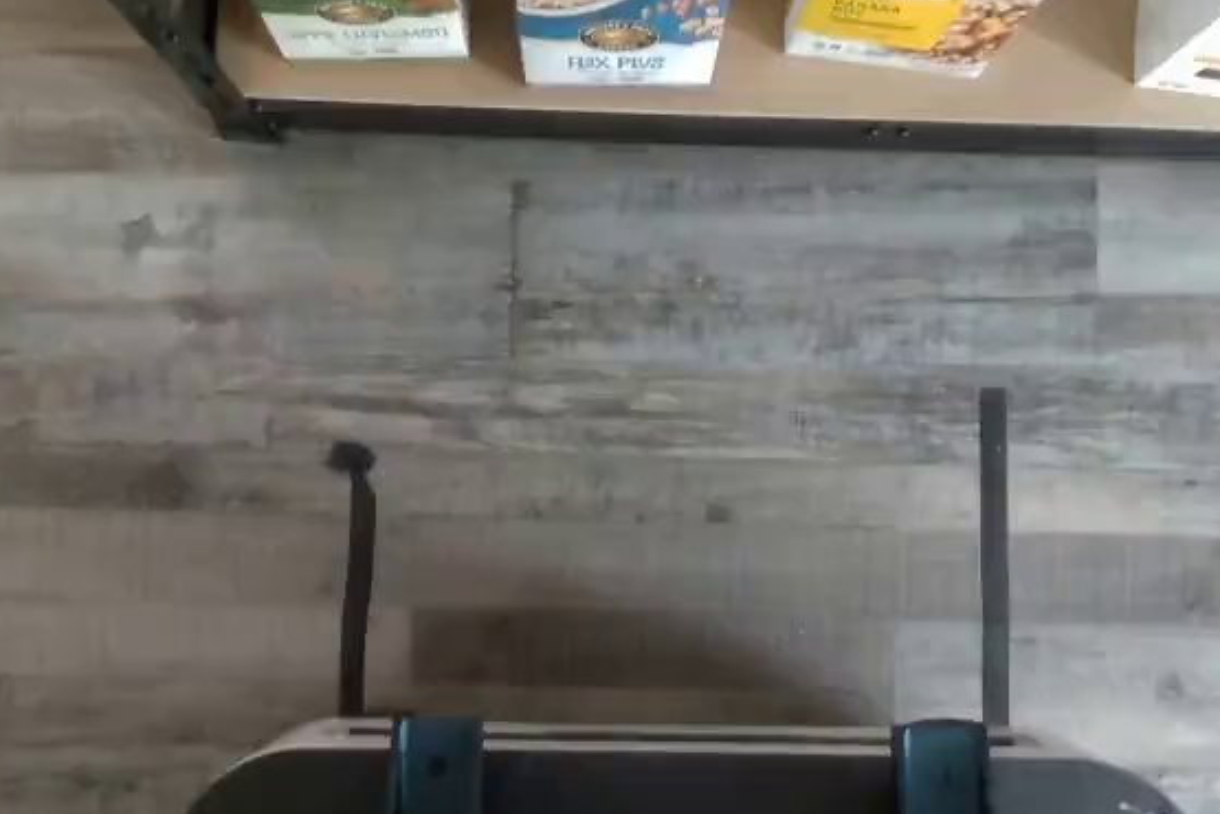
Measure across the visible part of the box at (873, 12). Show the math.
Actual size ≈ 14.2 cm
Endpoints: (790, 12), (1029, 12)
Size in the image = 1029 - 790 = 239 px
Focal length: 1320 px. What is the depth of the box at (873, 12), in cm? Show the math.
Distance = focal length · actual size / size in the image = 1320 · 14.2 / 239 = 78.4 cm
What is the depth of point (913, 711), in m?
0.95
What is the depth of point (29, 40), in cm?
99.8
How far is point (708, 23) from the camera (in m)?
0.80
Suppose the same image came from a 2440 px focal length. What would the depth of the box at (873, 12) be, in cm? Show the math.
Distance = focal length · actual size / size in the image = 2440 · 14.2 / 239 = 145.0 cm
